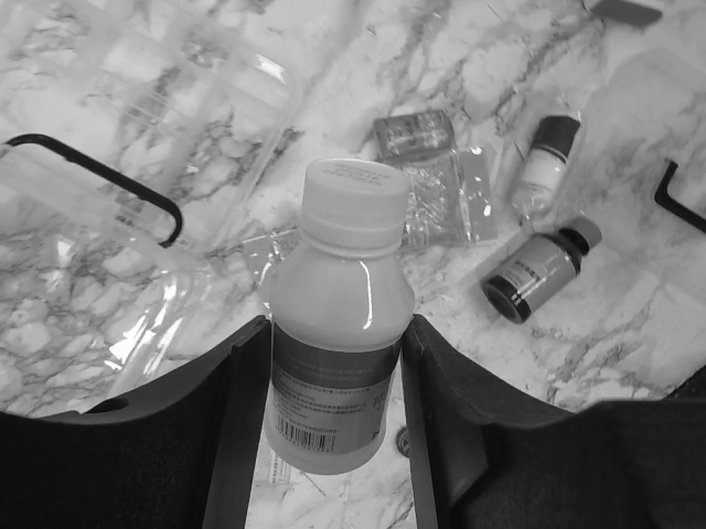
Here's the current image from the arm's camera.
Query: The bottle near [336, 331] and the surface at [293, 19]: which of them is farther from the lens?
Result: The surface at [293, 19].
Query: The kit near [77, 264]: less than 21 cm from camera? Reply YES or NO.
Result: NO.
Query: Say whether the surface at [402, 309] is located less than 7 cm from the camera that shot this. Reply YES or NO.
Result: NO.
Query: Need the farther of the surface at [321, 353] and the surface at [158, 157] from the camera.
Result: The surface at [158, 157].
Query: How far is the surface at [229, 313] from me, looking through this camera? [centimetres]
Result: Roughly 33.9 cm.
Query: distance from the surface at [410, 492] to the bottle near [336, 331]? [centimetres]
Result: Roughly 30.1 cm.
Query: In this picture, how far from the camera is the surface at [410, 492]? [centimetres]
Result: Roughly 36.1 cm.
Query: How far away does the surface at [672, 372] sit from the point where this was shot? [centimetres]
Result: Roughly 39.4 cm.
